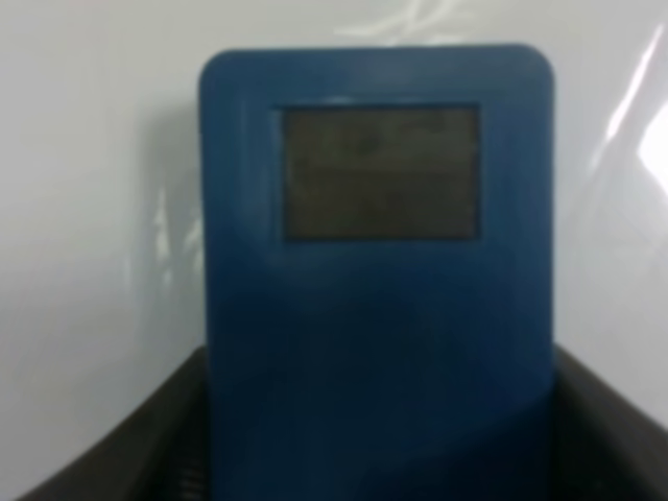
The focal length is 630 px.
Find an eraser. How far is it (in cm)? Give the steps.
Pixel: (376, 262)
Endpoints: (205, 274), (551, 273)
Size in pixels = √((551 − 205)² + (274 − 273)²) = 346 px
Physical size ≈ 5.2 cm
Depth = focal length × physical size / size in pixels = 630 × 5.2 / 346 = 9.5 cm
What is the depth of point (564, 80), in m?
0.147
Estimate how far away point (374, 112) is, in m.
0.093
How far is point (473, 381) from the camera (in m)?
0.096
